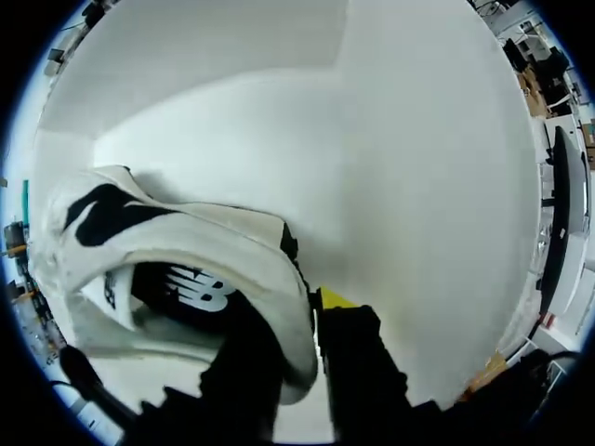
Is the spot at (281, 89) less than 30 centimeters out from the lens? yes
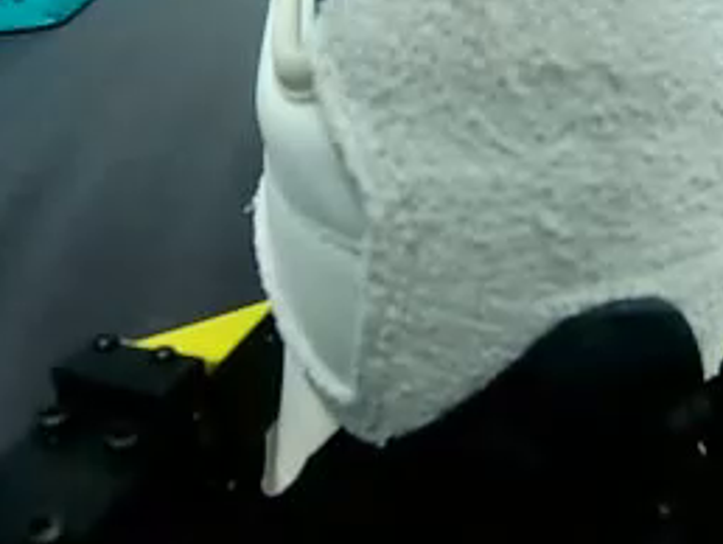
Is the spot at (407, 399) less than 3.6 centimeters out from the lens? no
